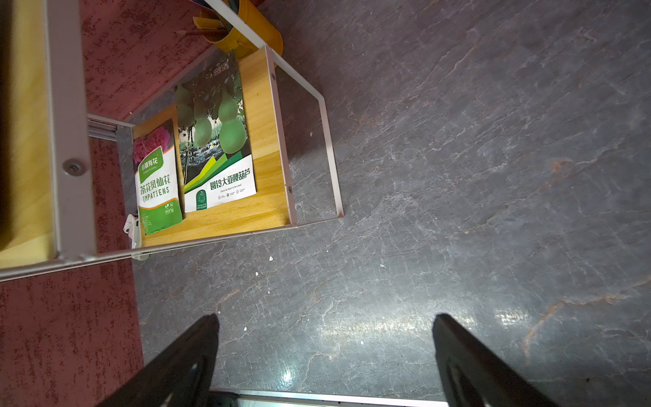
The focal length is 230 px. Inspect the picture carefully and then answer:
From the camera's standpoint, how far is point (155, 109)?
639 millimetres

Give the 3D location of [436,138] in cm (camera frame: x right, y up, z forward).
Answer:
(16.9, 8.2, 33.4)

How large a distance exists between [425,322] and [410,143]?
249mm

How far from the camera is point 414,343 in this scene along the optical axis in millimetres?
342

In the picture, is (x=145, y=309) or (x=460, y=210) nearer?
(x=460, y=210)

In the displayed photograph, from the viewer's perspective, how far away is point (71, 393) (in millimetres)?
556

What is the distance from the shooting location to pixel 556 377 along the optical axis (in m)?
0.274

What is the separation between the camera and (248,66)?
0.917 ft

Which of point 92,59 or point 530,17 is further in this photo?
point 92,59

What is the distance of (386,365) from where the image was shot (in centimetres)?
35.9

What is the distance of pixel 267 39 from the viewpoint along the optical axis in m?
0.414

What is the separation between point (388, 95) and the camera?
36.5 cm

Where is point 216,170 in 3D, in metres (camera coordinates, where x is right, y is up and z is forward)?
(-0.137, 0.034, 0.297)

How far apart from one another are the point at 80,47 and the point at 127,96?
733mm

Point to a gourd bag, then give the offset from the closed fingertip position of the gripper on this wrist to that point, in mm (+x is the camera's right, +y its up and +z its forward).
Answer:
(218, 141), offset (-132, 119, 198)

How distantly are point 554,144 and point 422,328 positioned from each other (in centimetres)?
28.1

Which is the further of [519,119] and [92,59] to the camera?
[92,59]

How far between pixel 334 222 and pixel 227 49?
0.329m
